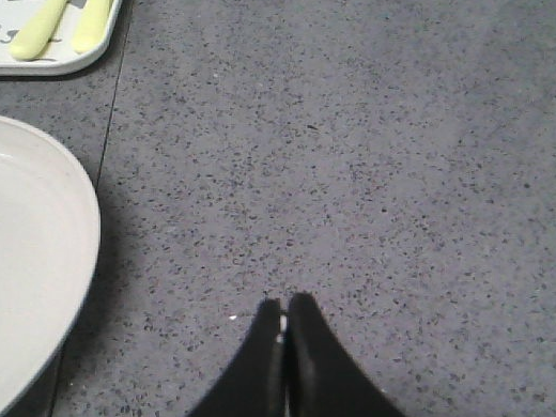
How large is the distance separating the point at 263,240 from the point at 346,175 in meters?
0.064

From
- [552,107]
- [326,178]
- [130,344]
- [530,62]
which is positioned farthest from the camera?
[530,62]

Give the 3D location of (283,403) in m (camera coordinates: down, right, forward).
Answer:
(0.030, 0.001, 0.083)

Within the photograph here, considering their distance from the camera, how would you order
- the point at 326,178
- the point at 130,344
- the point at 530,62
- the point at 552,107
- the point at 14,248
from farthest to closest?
the point at 530,62, the point at 552,107, the point at 326,178, the point at 14,248, the point at 130,344

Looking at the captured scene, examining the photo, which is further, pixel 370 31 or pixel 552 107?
pixel 370 31

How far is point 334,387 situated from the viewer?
78mm

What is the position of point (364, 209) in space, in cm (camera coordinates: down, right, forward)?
(0.0, 4.7, 28.4)

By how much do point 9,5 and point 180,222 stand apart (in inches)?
9.80

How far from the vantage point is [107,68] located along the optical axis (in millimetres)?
357

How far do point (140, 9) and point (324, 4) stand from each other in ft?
0.468

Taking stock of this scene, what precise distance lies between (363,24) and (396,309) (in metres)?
0.239

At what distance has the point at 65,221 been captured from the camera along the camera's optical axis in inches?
10.93

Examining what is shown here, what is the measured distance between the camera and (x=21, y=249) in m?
0.267

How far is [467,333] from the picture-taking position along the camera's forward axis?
0.240 meters

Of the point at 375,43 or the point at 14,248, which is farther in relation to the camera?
the point at 375,43

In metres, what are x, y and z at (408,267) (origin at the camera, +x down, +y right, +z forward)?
(0.029, 0.065, 0.261)

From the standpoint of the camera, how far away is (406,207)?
28.5cm

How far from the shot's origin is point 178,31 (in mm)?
386

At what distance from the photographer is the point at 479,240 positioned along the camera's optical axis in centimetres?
27.2

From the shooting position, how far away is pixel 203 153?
0.309 meters

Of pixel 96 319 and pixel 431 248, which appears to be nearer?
pixel 96 319

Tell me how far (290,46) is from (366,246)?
17.7 cm

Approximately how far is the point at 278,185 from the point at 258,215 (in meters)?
0.024
